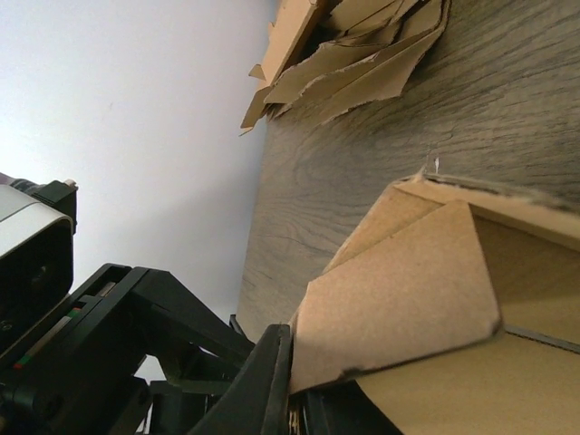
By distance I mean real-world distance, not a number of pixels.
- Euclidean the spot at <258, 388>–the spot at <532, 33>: 22 centimetres.
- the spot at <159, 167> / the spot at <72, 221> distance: 62 centimetres.
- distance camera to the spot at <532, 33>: 18 centimetres.
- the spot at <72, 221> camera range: 12 centimetres.
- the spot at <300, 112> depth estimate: 53 centimetres.
